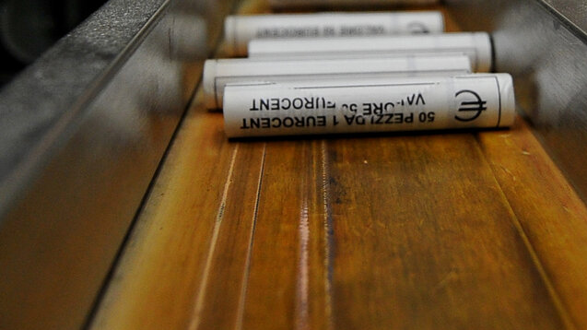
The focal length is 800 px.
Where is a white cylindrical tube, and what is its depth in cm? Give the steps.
Location: (369, 107)
Endpoints: (223, 112), (513, 99)
Apparent size = sqrt((513 - 223)^2 + (112 - 99)^2) = 290 px
True size: about 8.5 cm
Distance = focal length * true size / apparent size = 800 * 8.5 / 290 = 23.4 cm
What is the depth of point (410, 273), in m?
0.18
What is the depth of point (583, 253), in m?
0.19
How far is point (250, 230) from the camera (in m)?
0.20
